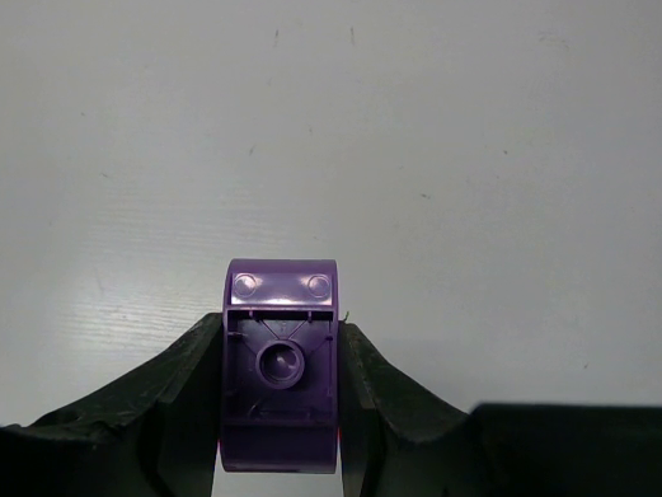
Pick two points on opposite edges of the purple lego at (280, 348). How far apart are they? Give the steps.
Actual size ≈ 5.8 cm
Opposite edges: (278, 470), (282, 260)
Size in the image = sqrt((282 - 278)^2 + (470 - 260)^2) = 210 px
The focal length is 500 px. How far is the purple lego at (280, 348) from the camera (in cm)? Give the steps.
Depth = focal length * actual size / size in the image = 500 * 5.8 / 210 = 13.8 cm
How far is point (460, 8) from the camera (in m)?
0.426
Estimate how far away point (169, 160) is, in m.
0.396
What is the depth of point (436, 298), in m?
0.382
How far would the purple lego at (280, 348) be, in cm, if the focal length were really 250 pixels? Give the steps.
Depth = focal length * actual size / size in the image = 250 * 5.8 / 210 = 6.9 cm
